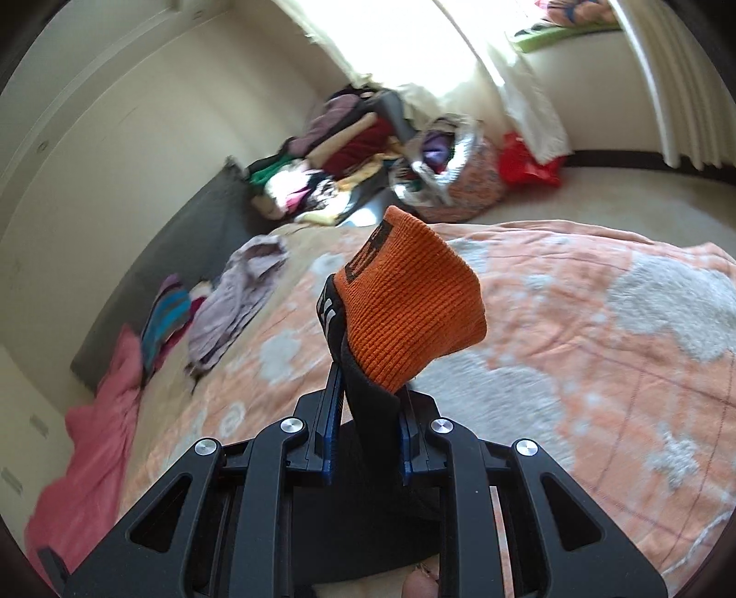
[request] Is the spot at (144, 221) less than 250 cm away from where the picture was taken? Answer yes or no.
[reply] Yes
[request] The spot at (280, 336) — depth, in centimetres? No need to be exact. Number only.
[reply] 47
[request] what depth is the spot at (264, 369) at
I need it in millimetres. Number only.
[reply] 422
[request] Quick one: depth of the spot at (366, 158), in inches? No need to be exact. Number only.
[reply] 58
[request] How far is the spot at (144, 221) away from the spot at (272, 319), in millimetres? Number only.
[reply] 1986
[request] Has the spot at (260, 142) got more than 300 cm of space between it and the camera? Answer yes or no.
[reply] No
